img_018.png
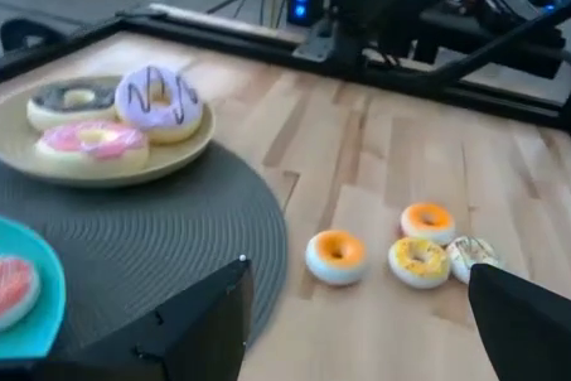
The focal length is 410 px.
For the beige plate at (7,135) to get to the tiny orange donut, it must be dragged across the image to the right.
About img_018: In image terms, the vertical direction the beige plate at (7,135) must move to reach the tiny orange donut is down.
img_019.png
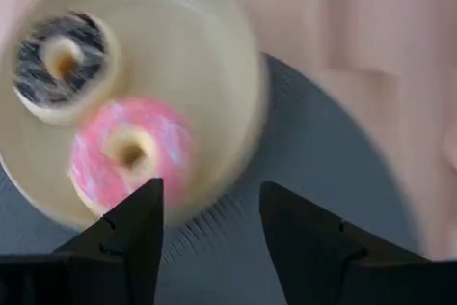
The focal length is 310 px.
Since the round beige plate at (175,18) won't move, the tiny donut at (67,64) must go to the right in the image to meet it.
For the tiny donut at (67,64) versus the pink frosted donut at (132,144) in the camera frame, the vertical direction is up.
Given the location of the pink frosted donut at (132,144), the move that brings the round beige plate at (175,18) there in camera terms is 27 millimetres to the left, 96 millimetres down and 37 millimetres back.
